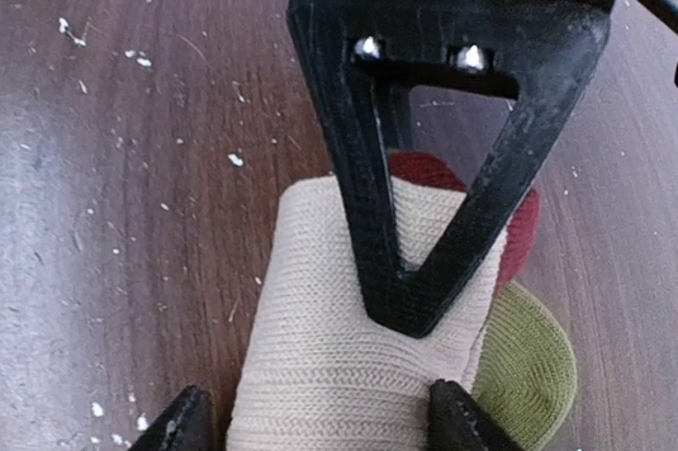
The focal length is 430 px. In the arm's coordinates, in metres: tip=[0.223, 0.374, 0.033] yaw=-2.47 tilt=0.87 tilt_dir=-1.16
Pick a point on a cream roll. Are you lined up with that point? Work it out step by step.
Cream roll: at (333, 383)
Spot straight below the gripper: (320, 407)
Gap right in the image ~ -0.001 m
Gap up in the image ~ 0.007 m
Image right, in the arm's axes = (cos(yaw), sin(yaw)) = (cos(-2.47), sin(-2.47)) = (-0.783, -0.622)
Image up, in the arm's axes = (-sin(yaw), cos(yaw)) = (0.622, -0.783)
Move = gap right * image right + gap up * image up = -0.001 * (-0.783, -0.622) + 0.007 * (0.622, -0.783) = (0.005, -0.005) m
Goal = tip + move = (0.223, 0.374) + (0.005, -0.005) = (0.228, 0.369) m
Length of the move = sqrt(0.005**2 + (-0.005)**2) = 0.007 m
Lined up (within 0.02 m)? 0.007 < 0.02, so yes
